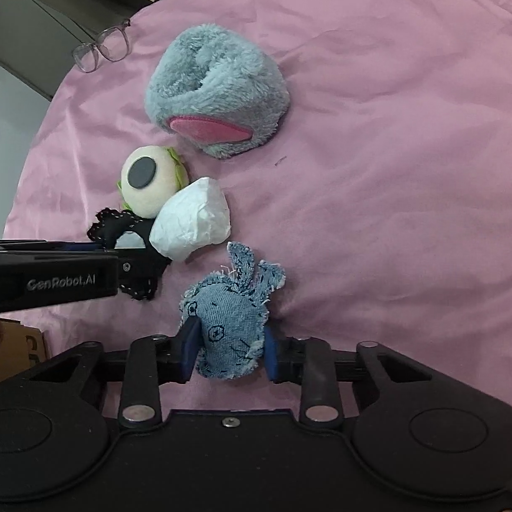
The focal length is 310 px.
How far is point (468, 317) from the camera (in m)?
0.103
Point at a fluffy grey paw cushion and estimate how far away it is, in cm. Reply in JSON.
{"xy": [216, 90], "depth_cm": 16.0}
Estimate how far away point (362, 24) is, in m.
0.178
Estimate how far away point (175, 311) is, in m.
0.185
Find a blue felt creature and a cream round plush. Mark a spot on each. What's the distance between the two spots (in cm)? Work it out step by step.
Blue felt creature: pixel (230, 303), depth ≈ 13.4 cm
Cream round plush: pixel (146, 201), depth ≈ 20.5 cm
Offset in the image plane ≈ 8.0 cm
Depth offset = 20.5 - 13.4 = 7.1 cm
Total distance = sqrt(offset in the image plane^2 + depth offset^2) = sqrt(8.0^2 + 7.1^2) = 10.7 cm
